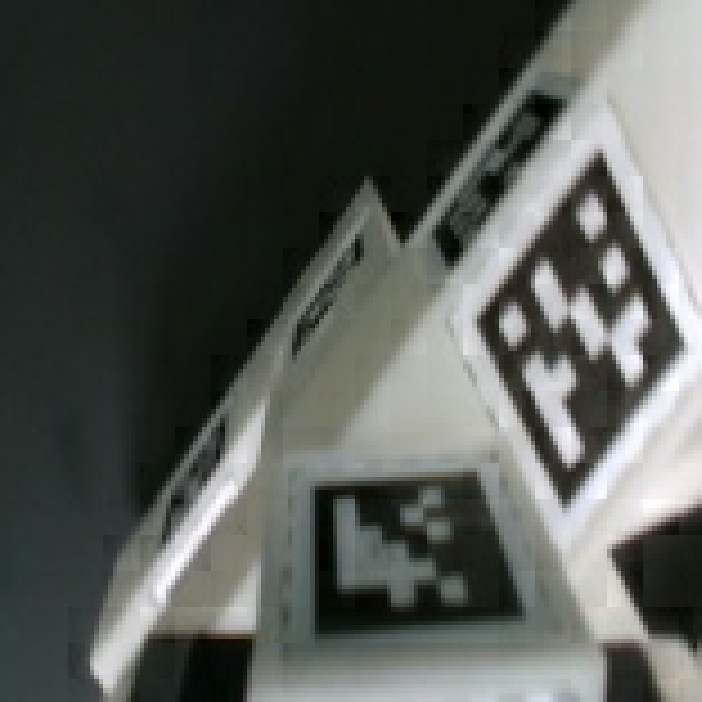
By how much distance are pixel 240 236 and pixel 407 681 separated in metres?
0.13

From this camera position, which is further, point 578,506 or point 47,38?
point 47,38

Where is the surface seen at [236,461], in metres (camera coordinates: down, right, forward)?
(0.012, -0.023, 0.143)

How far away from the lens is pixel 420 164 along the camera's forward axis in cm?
18.5

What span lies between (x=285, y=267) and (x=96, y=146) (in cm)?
5.1

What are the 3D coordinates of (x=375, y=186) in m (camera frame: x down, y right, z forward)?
(-0.024, 0.007, 0.186)

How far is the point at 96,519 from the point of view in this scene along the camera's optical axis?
201mm

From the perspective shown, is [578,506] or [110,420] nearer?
[578,506]

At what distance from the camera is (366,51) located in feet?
0.59

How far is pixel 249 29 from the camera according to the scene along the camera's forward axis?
18.0cm

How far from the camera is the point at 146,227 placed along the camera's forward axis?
0.19m

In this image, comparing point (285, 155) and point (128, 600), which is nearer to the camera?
point (128, 600)

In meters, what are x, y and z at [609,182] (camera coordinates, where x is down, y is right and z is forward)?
(-0.013, 0.035, 0.096)

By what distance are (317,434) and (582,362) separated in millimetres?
39

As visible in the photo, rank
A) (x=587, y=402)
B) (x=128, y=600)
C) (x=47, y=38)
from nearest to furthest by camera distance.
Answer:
1. (x=587, y=402)
2. (x=128, y=600)
3. (x=47, y=38)

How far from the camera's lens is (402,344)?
0.332 feet

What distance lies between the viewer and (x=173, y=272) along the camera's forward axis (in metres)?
0.19

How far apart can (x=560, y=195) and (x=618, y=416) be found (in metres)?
0.02

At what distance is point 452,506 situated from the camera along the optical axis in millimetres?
80

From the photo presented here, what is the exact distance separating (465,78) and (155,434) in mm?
100

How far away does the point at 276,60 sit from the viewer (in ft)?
0.59

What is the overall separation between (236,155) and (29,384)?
0.07 meters

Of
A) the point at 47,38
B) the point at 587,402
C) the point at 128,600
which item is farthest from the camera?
the point at 47,38
